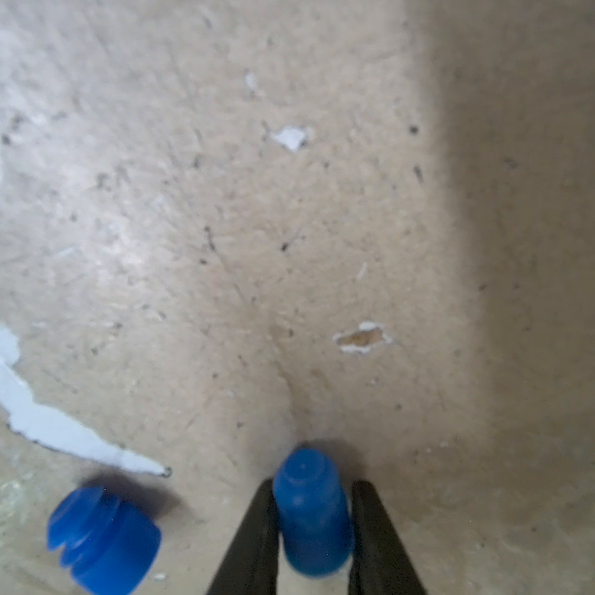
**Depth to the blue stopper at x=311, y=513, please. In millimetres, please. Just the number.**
81

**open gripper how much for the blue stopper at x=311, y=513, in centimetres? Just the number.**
1.5

